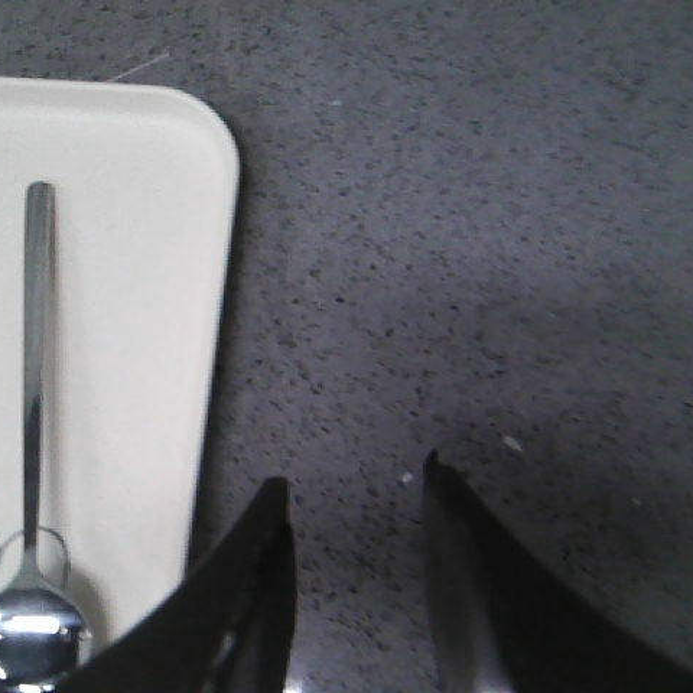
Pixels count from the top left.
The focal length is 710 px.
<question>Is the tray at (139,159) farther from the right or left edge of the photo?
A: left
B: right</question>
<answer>B</answer>
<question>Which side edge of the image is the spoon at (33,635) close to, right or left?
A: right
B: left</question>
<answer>B</answer>
